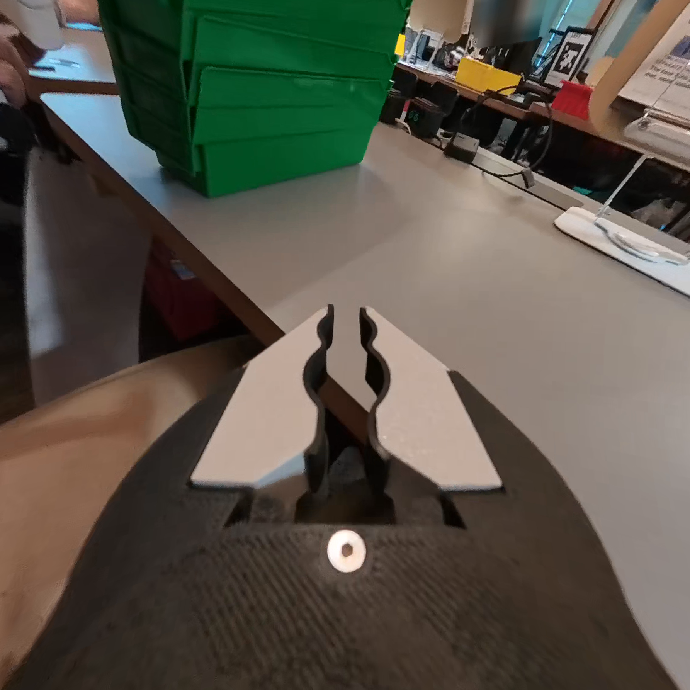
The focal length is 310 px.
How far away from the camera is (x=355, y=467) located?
20.2 centimetres

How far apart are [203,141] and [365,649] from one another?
335 mm

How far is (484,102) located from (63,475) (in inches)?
80.55

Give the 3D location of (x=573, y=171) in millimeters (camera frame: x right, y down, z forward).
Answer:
(1378, -1051, 1824)

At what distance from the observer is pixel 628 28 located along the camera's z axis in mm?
4759

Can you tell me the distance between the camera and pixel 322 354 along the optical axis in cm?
10.7

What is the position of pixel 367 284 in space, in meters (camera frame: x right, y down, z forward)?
(0.020, -0.053, 0.266)

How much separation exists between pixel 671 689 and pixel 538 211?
0.595 m

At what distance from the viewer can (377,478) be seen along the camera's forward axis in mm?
78

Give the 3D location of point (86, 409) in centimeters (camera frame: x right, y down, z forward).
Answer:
(-21.1, 5.2, 25.9)

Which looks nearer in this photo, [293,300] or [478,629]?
[478,629]

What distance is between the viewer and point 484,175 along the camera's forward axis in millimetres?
566

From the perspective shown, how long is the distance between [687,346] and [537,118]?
5.624 feet

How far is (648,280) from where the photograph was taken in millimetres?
410

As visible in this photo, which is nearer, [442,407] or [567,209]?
[442,407]

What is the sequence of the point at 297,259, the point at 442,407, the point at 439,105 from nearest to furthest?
the point at 442,407 → the point at 297,259 → the point at 439,105

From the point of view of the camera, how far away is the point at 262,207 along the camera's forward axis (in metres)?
0.311

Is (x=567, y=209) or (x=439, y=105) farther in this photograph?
(x=439, y=105)

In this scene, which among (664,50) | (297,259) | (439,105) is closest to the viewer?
(297,259)

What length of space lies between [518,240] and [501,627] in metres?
0.452

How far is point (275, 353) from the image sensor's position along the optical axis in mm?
101

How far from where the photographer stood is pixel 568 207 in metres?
0.555

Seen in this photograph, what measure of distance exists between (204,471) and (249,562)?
2.4cm
